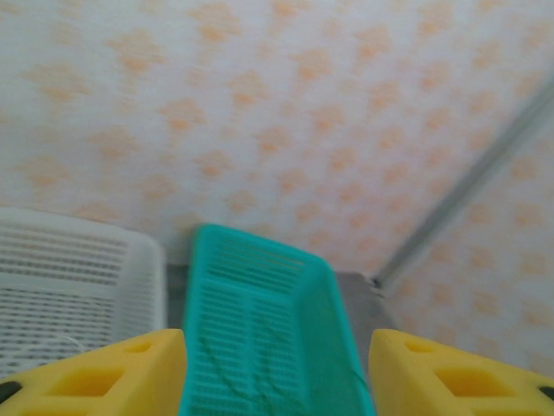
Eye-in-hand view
camera-to-teal basket at [258, 266] distance	67.8 cm.
viewer distance to the point at [98, 6]	36.6 cm.
the point at [147, 380] distance to camera	6.8 cm.
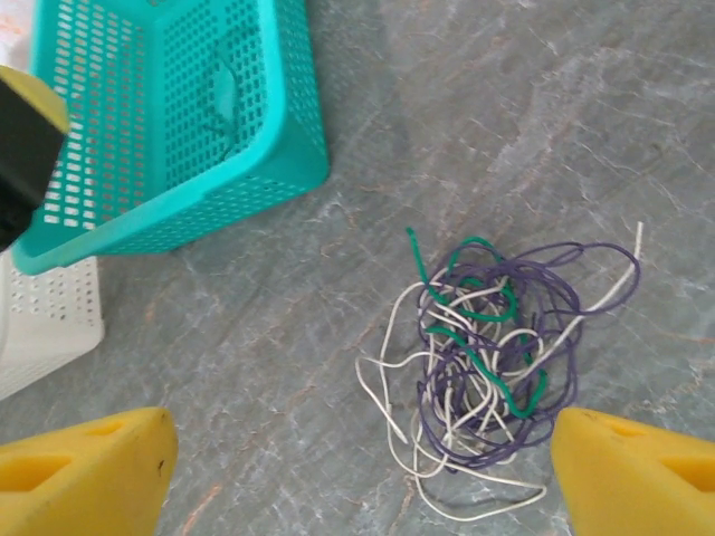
camera-to-teal basket at [169, 213] distance	25.1 cm.
viewer distance to the point at [330, 484]	28.2 cm.
the table at [503, 112] distance to camera	27.7 cm.
